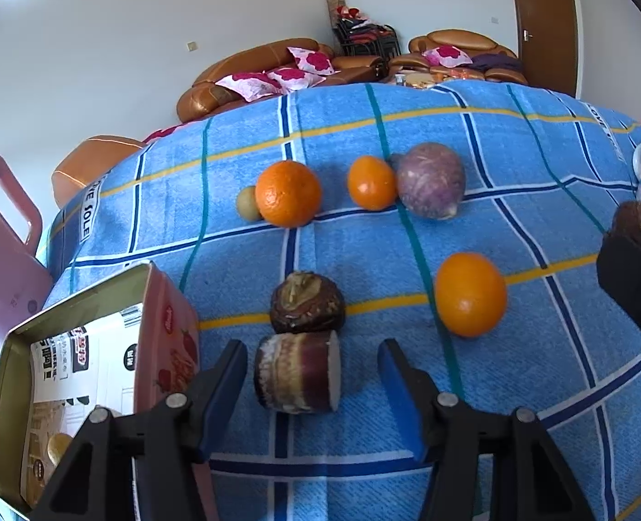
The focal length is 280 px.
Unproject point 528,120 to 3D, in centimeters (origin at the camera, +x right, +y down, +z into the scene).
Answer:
(20.3, -13.8, 19.1)

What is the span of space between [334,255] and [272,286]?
0.137 ft

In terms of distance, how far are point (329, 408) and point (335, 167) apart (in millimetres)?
173

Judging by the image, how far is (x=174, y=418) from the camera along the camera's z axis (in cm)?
6.0

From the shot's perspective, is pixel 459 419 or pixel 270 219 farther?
pixel 270 219

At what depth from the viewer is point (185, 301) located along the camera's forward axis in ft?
0.478

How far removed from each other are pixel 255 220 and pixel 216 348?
0.333 feet

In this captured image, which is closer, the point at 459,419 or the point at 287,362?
the point at 459,419

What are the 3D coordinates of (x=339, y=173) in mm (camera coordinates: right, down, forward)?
(15, -67, 209)

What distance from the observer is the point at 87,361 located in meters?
0.141

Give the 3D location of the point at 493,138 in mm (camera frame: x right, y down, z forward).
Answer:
(147, -105, 189)

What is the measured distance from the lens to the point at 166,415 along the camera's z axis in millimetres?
60

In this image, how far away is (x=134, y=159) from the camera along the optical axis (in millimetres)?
240

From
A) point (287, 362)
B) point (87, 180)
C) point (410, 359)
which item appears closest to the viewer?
point (287, 362)

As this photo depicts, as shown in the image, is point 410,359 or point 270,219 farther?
point 270,219

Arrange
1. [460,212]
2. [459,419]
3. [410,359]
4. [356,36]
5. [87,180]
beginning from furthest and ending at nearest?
[356,36] > [87,180] > [460,212] > [410,359] > [459,419]

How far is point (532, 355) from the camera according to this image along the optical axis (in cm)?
10.1

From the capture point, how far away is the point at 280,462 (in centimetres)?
9.4

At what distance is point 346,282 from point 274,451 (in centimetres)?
9.5

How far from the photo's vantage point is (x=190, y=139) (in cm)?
23.2

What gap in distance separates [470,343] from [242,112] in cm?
25.9

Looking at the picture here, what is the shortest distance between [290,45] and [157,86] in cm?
145.5

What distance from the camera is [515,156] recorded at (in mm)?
187
